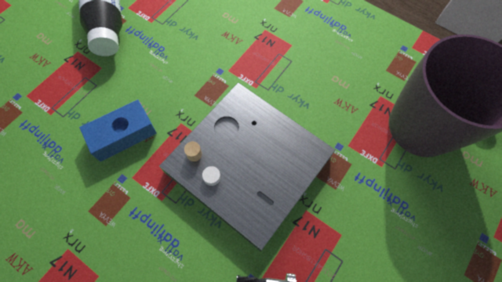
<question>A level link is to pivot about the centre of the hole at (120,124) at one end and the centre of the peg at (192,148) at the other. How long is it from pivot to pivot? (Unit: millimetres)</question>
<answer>78 millimeters.</answer>
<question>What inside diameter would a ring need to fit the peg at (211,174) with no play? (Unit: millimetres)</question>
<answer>16 millimeters.</answer>
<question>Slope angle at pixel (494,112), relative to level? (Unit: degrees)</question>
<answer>84 degrees.</answer>
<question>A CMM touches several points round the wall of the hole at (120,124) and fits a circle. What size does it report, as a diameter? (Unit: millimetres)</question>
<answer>16 millimeters.</answer>
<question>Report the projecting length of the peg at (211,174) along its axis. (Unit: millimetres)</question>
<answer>8 millimeters.</answer>
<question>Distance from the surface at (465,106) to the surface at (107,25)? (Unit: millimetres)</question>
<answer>377 millimeters.</answer>
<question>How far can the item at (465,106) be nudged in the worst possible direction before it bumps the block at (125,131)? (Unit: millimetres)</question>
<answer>236 millimeters.</answer>
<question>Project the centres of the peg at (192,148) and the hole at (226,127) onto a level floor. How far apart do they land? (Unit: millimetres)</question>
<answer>41 millimeters.</answer>
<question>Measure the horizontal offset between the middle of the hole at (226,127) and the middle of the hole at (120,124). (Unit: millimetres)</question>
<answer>102 millimeters.</answer>
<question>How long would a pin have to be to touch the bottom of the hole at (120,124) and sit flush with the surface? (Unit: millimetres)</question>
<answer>8 millimeters.</answer>
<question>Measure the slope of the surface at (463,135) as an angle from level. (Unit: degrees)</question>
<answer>86 degrees.</answer>
